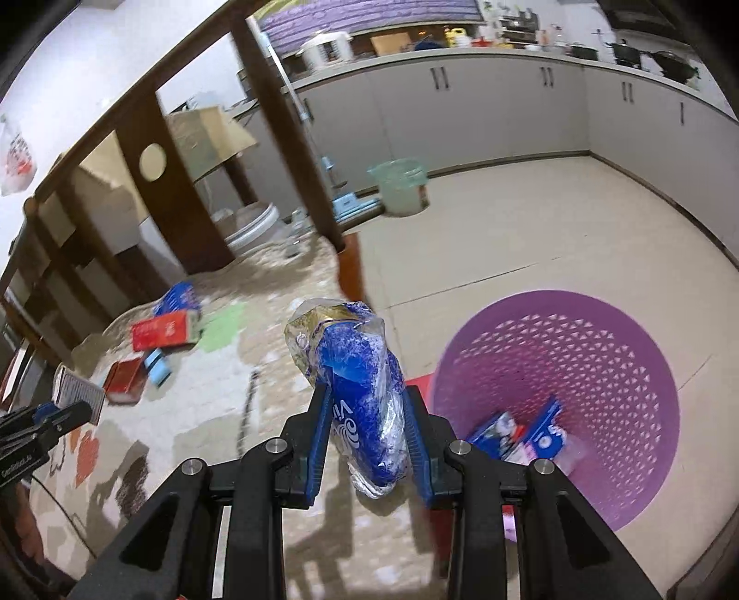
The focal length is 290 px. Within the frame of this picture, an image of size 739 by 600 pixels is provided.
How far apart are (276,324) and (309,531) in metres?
0.192

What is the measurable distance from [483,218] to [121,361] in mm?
1277

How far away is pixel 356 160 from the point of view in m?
1.366

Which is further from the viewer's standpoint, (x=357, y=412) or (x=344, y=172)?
(x=344, y=172)

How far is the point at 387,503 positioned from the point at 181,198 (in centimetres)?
39.0

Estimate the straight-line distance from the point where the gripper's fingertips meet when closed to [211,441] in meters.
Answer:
0.160

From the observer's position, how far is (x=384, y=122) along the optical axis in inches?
48.11

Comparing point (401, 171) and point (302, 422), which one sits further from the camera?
point (401, 171)

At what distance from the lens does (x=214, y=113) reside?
73.4 centimetres

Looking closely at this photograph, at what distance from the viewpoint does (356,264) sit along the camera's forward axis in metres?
0.325

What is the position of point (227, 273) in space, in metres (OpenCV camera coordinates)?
(-0.190, -0.064, 0.361)

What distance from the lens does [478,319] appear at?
0.741 feet

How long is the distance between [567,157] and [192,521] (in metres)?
2.277

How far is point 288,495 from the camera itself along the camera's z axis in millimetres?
64

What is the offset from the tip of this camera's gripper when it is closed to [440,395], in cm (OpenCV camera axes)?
(5.8, 2.3, 8.0)

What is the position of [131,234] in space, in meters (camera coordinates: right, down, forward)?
(-0.412, -0.149, 0.361)

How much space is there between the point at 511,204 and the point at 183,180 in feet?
4.152

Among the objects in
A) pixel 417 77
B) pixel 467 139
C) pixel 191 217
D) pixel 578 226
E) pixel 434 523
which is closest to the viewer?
pixel 434 523

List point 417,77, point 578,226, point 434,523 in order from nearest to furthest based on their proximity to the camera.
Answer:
point 434,523 → point 578,226 → point 417,77

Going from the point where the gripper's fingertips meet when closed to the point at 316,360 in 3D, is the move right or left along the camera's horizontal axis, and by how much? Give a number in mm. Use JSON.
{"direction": "left", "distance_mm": 22}

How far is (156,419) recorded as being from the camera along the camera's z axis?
23.2 centimetres

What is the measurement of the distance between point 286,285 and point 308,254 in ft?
0.203

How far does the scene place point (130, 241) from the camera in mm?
362

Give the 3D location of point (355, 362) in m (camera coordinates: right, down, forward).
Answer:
(-0.004, 0.018, 0.114)

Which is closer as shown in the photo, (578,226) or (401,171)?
(578,226)

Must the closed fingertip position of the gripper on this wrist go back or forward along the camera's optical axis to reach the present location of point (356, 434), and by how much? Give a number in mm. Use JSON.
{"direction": "back", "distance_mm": 19}

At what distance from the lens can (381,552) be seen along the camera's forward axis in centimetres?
11.2
